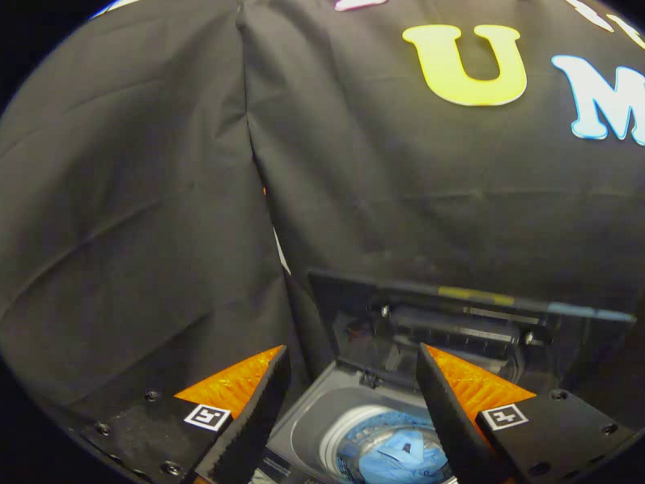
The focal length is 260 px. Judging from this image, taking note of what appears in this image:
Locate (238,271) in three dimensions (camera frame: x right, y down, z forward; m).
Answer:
(-0.235, 0.091, 0.706)

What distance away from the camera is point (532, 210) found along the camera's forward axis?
0.533 meters

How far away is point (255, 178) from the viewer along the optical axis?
0.714 metres

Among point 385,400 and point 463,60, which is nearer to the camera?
point 385,400

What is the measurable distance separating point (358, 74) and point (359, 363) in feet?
2.458

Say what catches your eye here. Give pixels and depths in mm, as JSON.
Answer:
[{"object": "booth wall", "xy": [158, 189], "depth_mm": 548}, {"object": "top-loading washing machine", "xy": [321, 421], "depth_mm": 333}]

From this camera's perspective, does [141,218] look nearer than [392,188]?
Yes

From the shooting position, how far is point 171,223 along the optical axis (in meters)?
0.582

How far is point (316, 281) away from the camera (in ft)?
1.011

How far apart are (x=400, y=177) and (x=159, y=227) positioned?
2.061 ft

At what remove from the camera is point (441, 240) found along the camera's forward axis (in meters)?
0.689

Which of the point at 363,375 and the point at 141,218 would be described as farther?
the point at 141,218

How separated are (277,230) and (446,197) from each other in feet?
1.622

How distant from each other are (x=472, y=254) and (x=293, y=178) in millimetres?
560

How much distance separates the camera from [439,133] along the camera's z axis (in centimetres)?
57.7

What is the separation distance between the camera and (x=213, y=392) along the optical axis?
8.9 cm

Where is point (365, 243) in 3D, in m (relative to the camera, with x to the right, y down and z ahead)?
(0.123, 0.004, 0.758)

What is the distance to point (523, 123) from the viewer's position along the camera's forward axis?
0.461m
